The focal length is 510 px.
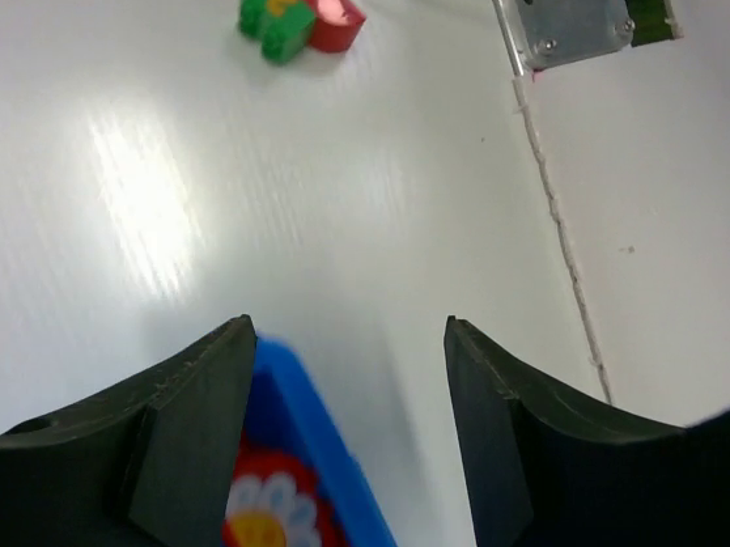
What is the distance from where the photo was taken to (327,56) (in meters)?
0.276

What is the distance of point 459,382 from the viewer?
0.427 ft

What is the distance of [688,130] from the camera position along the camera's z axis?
1.101 feet

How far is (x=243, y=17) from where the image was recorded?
0.248 meters

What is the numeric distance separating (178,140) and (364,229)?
0.341 feet

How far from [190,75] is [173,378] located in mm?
203

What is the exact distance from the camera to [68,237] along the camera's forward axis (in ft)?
0.783

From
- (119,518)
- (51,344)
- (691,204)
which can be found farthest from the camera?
(691,204)

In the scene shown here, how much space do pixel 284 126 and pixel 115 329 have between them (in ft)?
0.428

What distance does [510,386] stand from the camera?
9.3 centimetres

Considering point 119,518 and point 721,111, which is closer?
point 119,518

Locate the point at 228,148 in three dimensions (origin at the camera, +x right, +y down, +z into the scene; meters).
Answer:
(-0.069, -0.063, 0.259)

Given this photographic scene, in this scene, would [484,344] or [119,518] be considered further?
[484,344]

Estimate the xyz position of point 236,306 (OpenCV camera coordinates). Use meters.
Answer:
(-0.065, 0.017, 0.258)

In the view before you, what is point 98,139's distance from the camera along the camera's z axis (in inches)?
9.57

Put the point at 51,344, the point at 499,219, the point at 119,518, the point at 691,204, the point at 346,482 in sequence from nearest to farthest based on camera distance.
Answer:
the point at 119,518 < the point at 346,482 < the point at 51,344 < the point at 499,219 < the point at 691,204

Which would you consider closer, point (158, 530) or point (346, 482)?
point (158, 530)

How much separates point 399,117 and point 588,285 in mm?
154

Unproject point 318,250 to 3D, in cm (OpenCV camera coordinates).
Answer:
(-2.4, -1.2, 27.0)

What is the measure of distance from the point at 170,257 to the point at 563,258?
0.225 m

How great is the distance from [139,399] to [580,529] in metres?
0.071

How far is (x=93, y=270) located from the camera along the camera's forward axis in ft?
0.791

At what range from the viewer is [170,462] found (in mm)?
91
